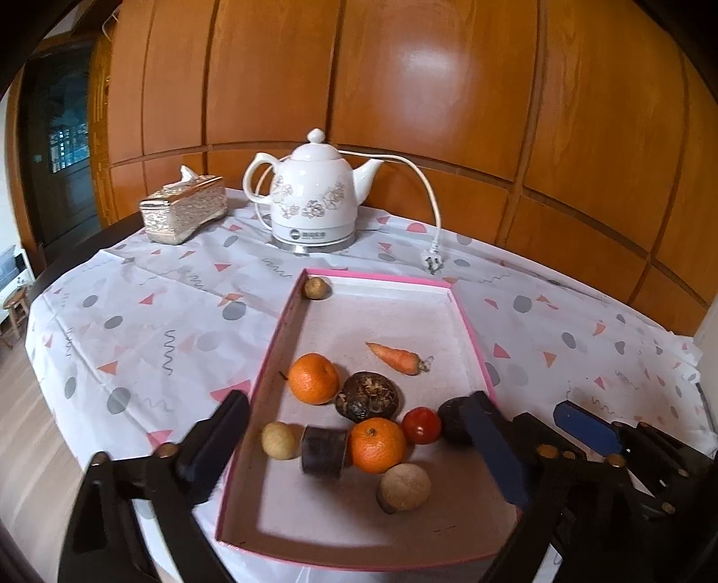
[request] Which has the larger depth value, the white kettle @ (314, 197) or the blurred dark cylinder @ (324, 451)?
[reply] the white kettle
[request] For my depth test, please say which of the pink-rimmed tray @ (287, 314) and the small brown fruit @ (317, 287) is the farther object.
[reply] the small brown fruit
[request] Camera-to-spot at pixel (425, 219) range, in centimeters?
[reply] ~52.1 centimeters
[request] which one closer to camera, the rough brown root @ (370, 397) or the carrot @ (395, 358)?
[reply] the rough brown root
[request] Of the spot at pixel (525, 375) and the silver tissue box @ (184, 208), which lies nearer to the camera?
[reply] the spot at pixel (525, 375)
